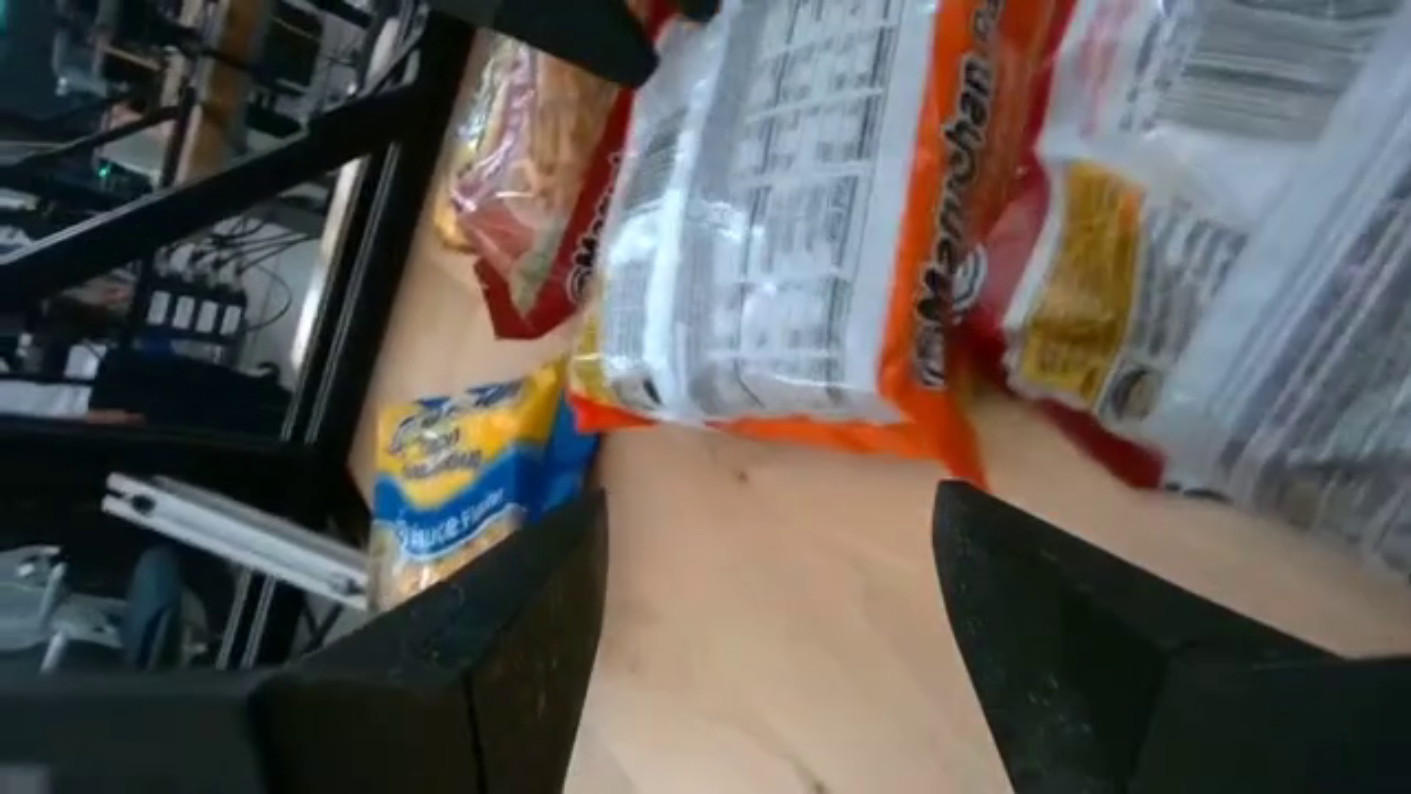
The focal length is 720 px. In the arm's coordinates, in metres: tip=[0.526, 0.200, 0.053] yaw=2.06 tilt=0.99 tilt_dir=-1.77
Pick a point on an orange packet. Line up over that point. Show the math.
Orange packet: at (772, 221)
Going straight down, the gripper lands at: (864, 522)
Gap right in the image ≈ -0.019 m
Gap up in the image ≈ 0.061 m
Image right, in the arm's axes = (cos(yaw), sin(yaw)) = (cos(2.06), sin(2.06)) = (-0.470, 0.883)
Image up, in the arm's axes = (-sin(yaw), cos(yaw)) = (-0.883, -0.470)
Move = gap right × image right + gap up × image up = -0.019 × (-0.470, 0.883) + 0.061 × (-0.883, -0.470) = (-0.045, -0.045) m
New position = tip + move = (0.526, 0.200) + (-0.045, -0.045) = (0.481, 0.155) m
Length of the move = √((-0.045)² + (-0.045)²) = 0.064 m
Lined up before the move (within 0.02 m)? 0.064 ≥ 0.02, so no
